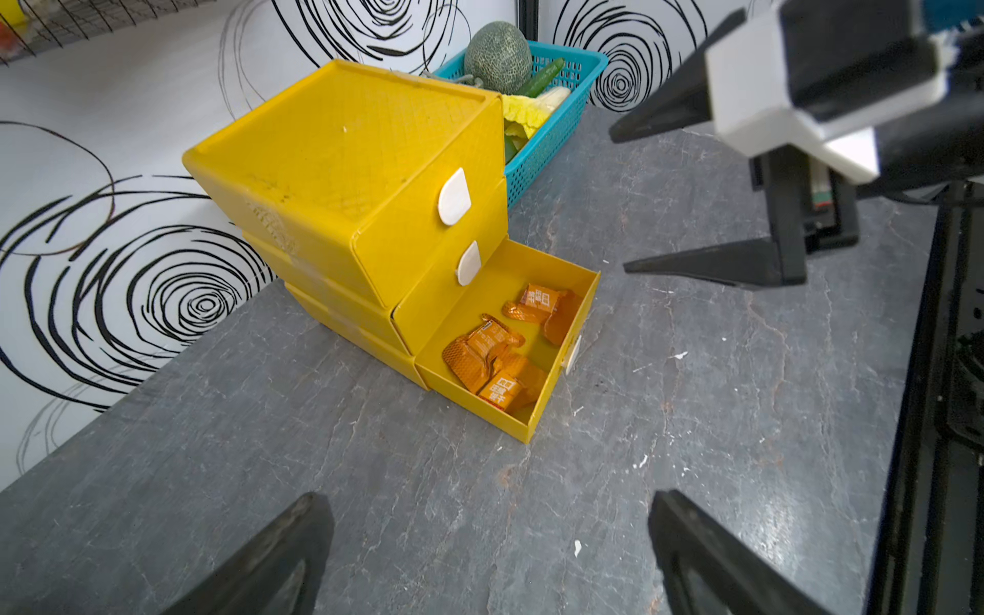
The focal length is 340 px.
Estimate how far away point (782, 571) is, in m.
0.281
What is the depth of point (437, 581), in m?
0.300
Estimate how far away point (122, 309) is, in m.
0.417
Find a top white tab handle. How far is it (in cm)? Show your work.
Position in the image: (456, 199)
Edges: (448, 179), (458, 221)
Size in pixels = √((458 - 448)² + (221 - 179)²) = 43 px
Actual size ≈ 3.3 cm
Distance from the camera = focal length · actual size / size in pixels = 340 · 3.3 / 43 = 26.1 cm
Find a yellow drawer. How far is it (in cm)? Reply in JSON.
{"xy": [326, 173], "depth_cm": 25.8}
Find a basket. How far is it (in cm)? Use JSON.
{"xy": [586, 65], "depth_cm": 59.1}
